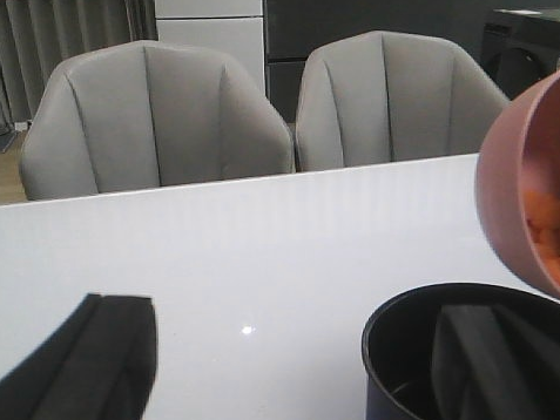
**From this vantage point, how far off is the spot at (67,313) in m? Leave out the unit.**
0.587

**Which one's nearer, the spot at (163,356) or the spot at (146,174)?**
spot at (163,356)

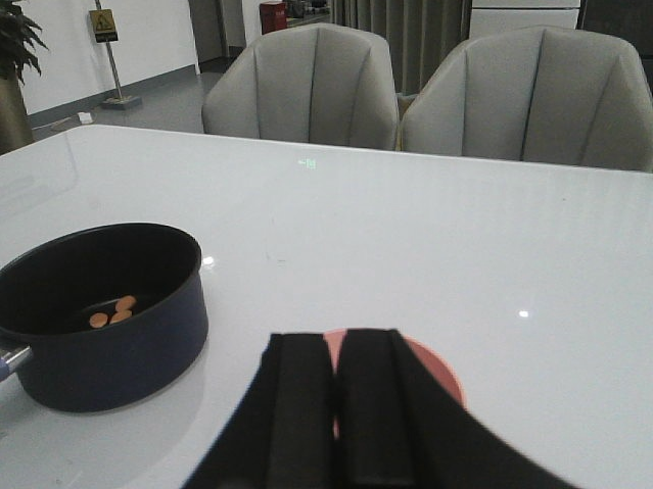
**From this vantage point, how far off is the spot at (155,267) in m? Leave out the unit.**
0.520

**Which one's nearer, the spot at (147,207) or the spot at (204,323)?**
spot at (204,323)

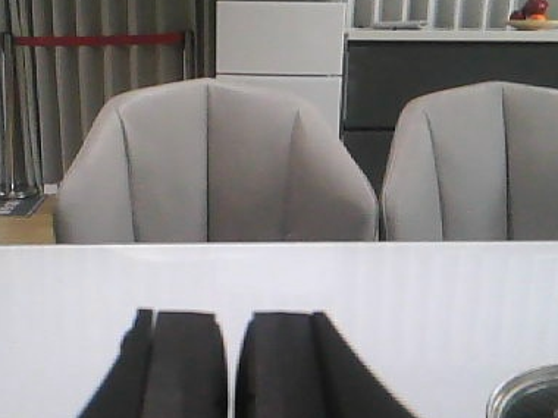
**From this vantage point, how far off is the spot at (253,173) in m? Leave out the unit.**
1.171

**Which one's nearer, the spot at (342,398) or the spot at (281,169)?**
spot at (342,398)

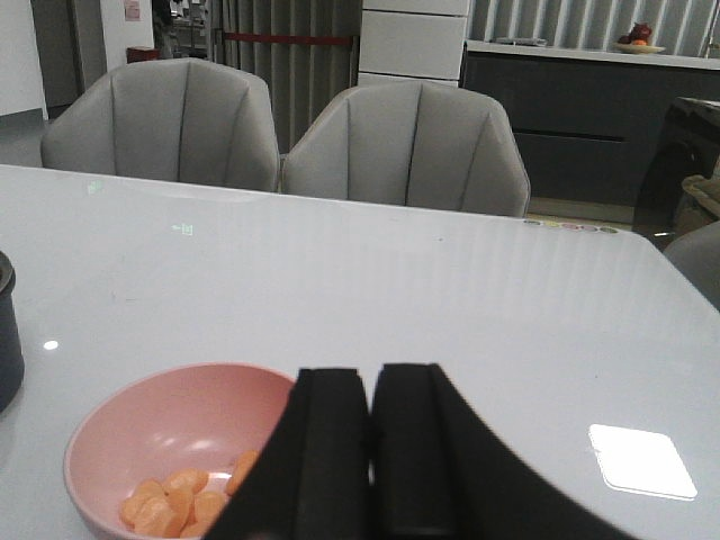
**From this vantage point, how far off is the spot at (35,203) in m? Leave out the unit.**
0.788

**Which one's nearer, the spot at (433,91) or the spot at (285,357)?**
spot at (285,357)

